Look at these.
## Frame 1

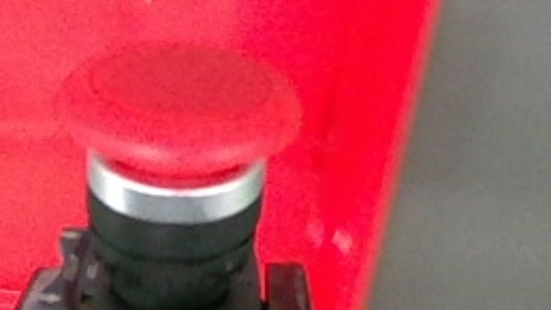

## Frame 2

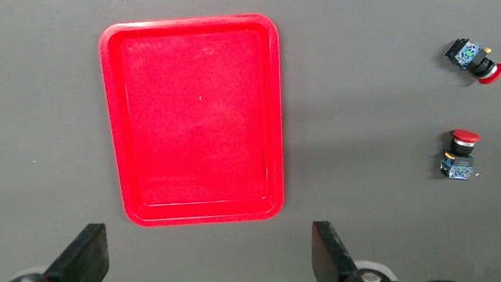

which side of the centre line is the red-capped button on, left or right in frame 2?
right
